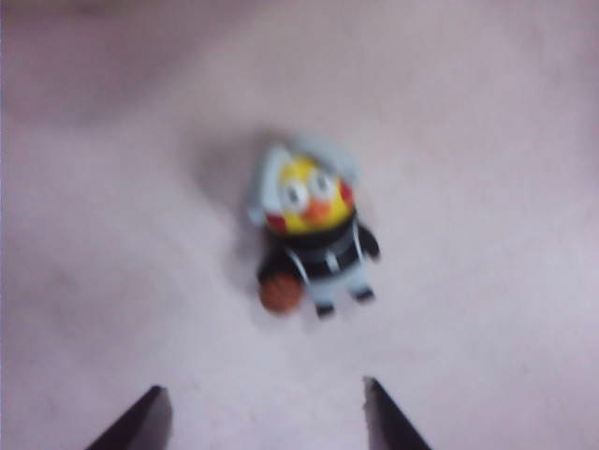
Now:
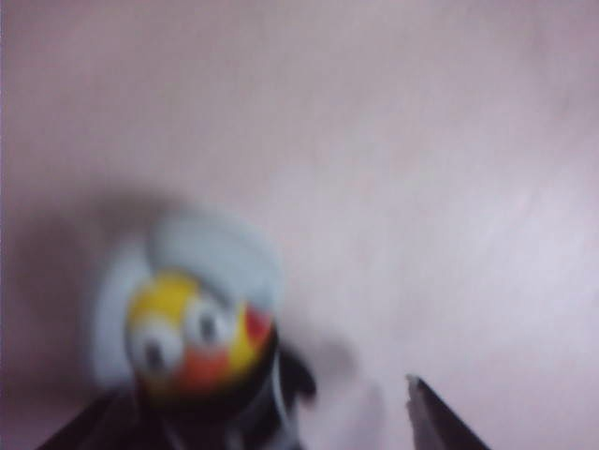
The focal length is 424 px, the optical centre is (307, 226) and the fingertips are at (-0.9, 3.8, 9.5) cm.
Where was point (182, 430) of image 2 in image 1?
[300, 251]
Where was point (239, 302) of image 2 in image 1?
[337, 177]
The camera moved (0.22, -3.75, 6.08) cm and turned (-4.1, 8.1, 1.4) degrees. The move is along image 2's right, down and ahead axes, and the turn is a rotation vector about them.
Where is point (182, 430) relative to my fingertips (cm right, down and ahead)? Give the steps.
In image 1: (300, 251)
Lens distortion: small
Corrected for the turn = (300, 251) rotated by (4.1, -8.1, -1.4) degrees = (240, 222)
Shift in y = 222 − 430 = -208 px
Pixels from centre = 222 − 226 = -4 px
Depth = (focal length × move down − pixels from centre × move ahead) / shift = (424 × (-3.75) − (-4) × 6.08) / (-208) = (-1590 − (-24.32)) / (-208) = -1565.68 / (-208) = 7.5 cm
Right of the camera = (x − centre x) × depth / focal length = (182 − 307) × 7.5 / 424 = -2.2 cm
Down from the camera = (y − centre y) × depth / focal length = (430 − 226) × 7.5 / 424 = 3.6 cm
Offset = (right, down, depth) − fingertips = (-2.2, 3.6, 7.5) − (-0.9, 3.8, 9.5) = (-1.3, -0.2, -2.0) cm
Between the fingers? maybe
